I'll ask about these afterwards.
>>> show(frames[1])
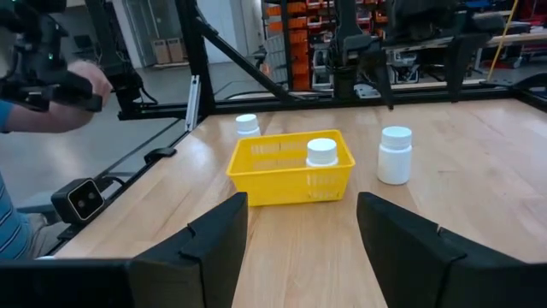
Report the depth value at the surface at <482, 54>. 3.36 meters.
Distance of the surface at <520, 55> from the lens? 3.47 meters.
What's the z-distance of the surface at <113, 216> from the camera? 0.38 meters.
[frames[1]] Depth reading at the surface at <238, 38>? 5.12 meters.
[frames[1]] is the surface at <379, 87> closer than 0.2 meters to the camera Nope.
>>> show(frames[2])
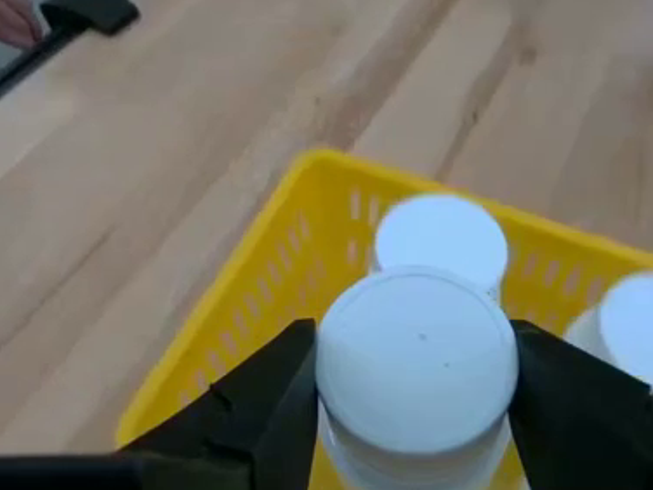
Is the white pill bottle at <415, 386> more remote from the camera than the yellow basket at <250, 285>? Nope.
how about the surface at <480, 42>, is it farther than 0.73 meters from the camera Nope.
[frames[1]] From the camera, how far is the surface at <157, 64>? 4.99 meters.
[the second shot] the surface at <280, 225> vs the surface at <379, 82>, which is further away The surface at <379, 82>.
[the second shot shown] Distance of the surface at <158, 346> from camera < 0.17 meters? Nope.
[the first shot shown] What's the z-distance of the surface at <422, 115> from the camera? 0.58 meters.
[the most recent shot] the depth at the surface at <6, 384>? 0.22 meters.
